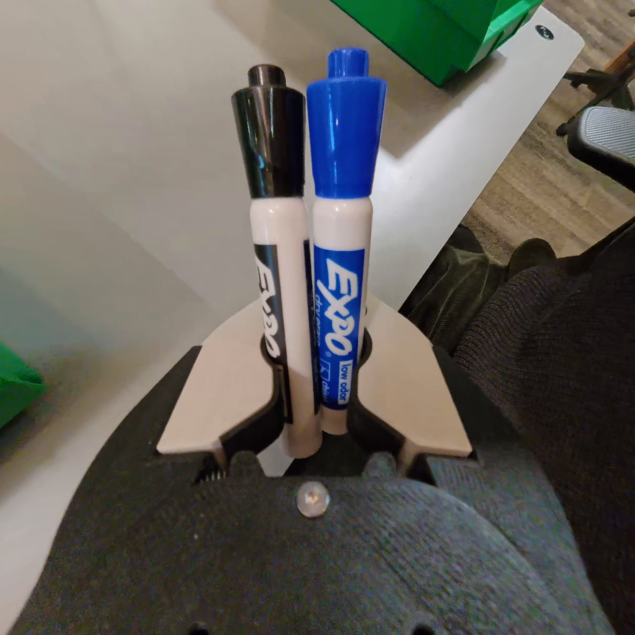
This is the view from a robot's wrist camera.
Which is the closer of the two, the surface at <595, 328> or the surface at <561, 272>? the surface at <595, 328>
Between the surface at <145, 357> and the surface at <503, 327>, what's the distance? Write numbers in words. two hundred seventy-one millimetres
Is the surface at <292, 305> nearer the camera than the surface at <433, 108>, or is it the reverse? the surface at <292, 305>
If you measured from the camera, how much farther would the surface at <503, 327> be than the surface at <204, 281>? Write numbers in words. forty-four millimetres
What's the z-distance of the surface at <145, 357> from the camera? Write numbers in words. one hundred sixty-one millimetres
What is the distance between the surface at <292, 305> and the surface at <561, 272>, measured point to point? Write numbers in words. two hundred eighty-two millimetres
